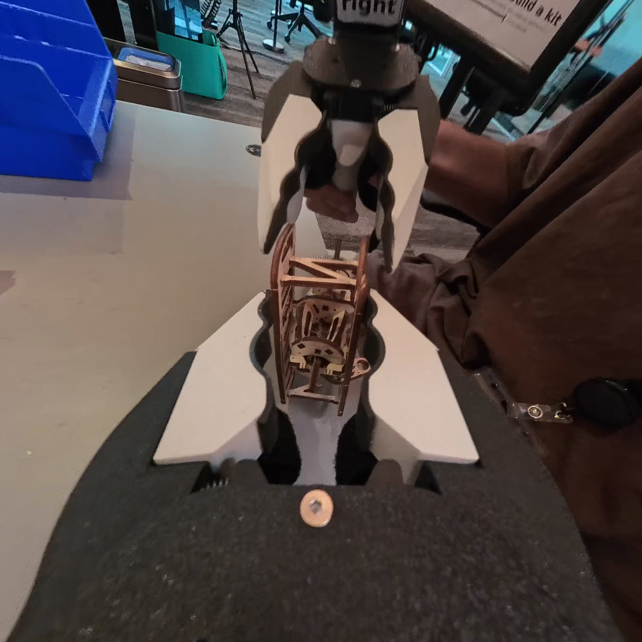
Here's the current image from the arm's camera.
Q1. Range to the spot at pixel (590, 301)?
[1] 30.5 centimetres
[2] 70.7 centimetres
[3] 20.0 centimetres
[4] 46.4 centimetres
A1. 3

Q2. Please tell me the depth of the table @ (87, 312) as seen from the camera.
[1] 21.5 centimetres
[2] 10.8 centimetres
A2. 1

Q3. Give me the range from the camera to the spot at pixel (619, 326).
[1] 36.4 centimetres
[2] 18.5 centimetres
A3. 2

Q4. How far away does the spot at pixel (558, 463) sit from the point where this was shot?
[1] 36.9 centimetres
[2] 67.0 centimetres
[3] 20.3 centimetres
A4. 3

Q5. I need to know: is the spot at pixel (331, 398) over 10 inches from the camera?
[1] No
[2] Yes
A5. 1

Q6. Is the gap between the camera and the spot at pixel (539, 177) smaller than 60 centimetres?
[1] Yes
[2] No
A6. 1

